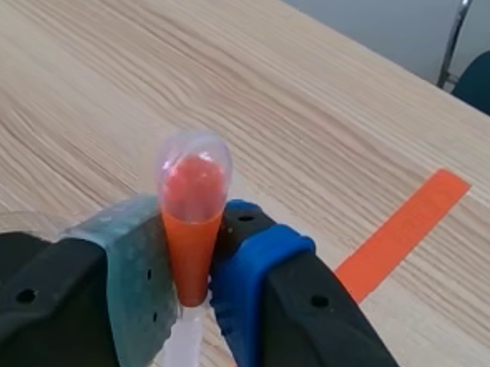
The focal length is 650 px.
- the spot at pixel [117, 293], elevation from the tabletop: 17 centimeters
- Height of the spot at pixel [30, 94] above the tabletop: 0 centimeters
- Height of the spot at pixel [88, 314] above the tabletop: 17 centimeters
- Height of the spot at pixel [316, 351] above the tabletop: 18 centimeters
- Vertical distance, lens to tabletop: 25 centimeters
